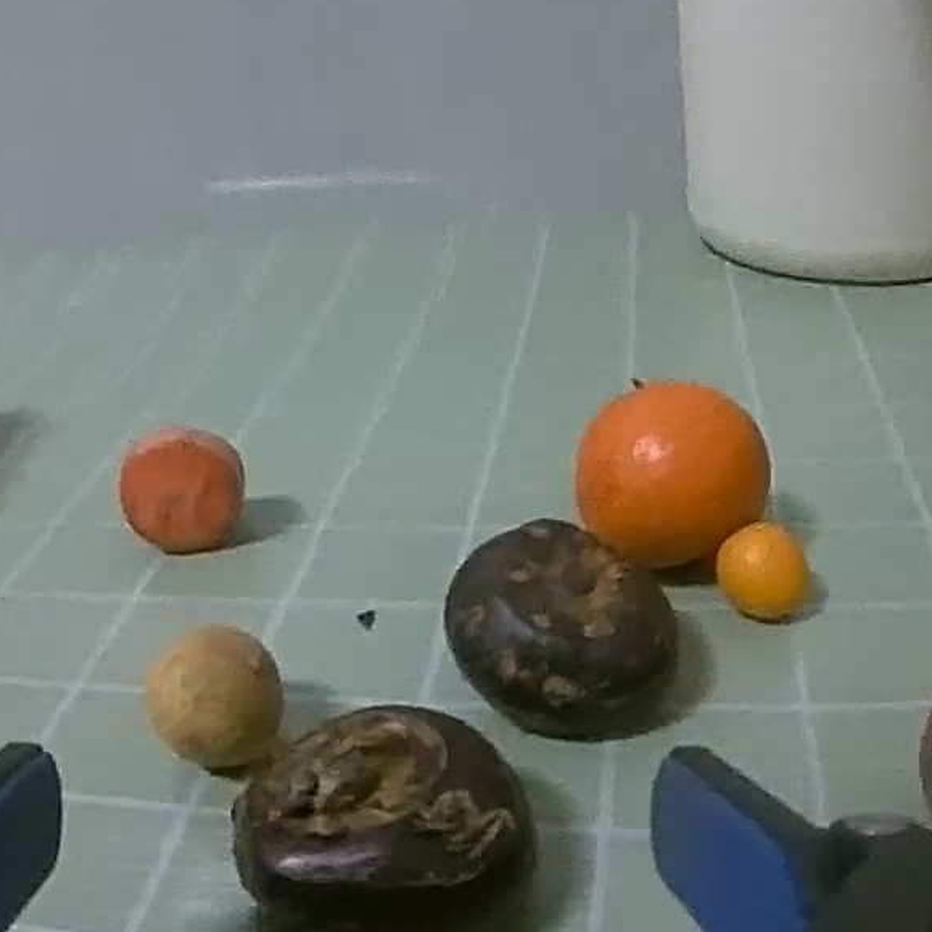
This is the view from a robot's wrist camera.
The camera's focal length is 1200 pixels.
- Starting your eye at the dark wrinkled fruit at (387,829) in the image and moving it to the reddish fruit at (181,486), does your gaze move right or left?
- Left.
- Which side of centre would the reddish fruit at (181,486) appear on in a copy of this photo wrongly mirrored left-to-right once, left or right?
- Right.
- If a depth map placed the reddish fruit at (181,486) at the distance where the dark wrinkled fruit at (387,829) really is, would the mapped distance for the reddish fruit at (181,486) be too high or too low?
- Too low.
